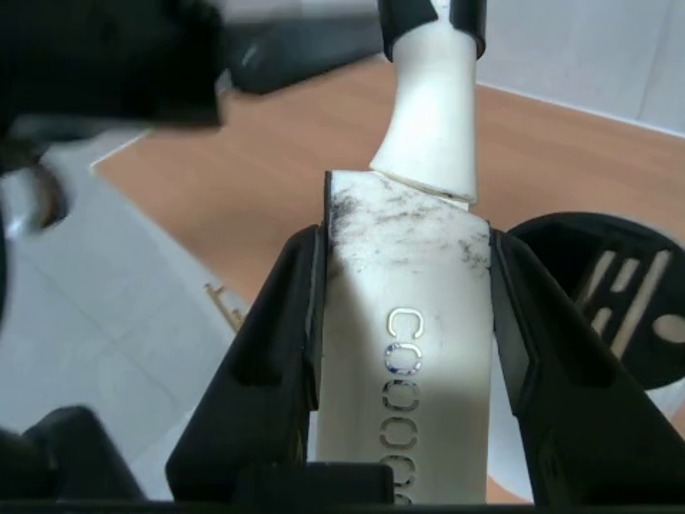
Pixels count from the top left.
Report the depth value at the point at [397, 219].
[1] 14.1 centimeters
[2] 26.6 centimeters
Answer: 1
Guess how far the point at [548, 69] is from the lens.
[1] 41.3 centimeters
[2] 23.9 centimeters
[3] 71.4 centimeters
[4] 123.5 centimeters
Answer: 3
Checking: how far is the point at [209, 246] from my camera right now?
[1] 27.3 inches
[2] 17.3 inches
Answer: 1
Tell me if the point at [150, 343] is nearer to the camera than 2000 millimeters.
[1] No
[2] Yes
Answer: 2
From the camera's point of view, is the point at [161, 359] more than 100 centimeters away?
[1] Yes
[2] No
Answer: 1
